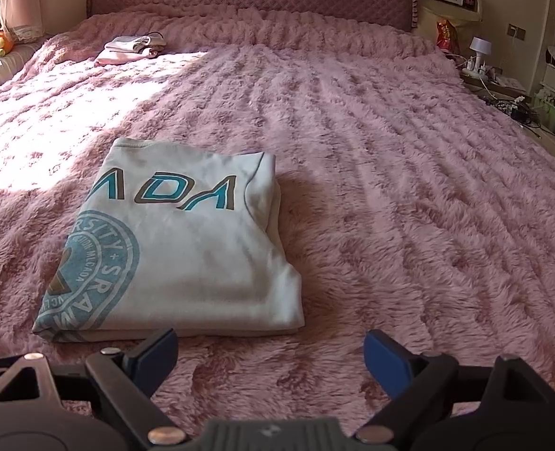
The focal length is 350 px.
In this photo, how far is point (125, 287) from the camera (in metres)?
0.290

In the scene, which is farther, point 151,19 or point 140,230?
point 151,19

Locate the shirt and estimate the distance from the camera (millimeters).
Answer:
(181, 253), 330 millimeters

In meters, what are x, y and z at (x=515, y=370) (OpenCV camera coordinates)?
(0.063, 0.037, 0.072)

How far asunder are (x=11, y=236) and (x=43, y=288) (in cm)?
11.6

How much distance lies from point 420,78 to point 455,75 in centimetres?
23.7

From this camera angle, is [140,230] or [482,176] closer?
[140,230]

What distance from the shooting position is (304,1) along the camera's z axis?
174.9cm

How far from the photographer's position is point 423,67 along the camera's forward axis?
4.303ft

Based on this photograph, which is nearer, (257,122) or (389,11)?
(257,122)

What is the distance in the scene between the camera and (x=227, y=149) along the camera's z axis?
56.9 centimetres

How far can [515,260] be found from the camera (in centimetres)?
37.8

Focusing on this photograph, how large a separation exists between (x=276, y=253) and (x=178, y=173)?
0.224 meters

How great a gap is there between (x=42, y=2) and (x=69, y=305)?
1.904m

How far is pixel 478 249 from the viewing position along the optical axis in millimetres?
390

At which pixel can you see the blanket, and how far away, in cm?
(418,214), 44.4 cm

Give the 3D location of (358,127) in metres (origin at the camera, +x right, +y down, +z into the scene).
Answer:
(0.159, -0.194, 0.672)

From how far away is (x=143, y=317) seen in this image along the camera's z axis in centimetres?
27.4

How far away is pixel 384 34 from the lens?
1548 mm
